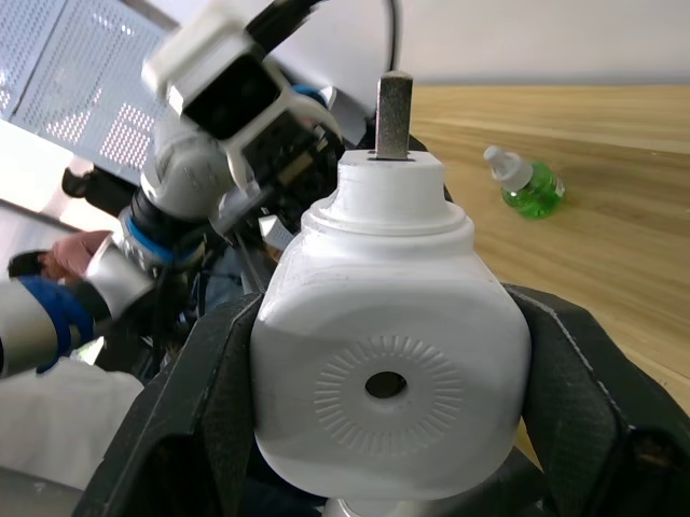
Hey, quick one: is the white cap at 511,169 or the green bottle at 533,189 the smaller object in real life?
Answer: white cap
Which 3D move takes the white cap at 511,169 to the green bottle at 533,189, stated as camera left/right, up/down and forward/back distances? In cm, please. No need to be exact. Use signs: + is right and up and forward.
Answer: 2, -1, 1
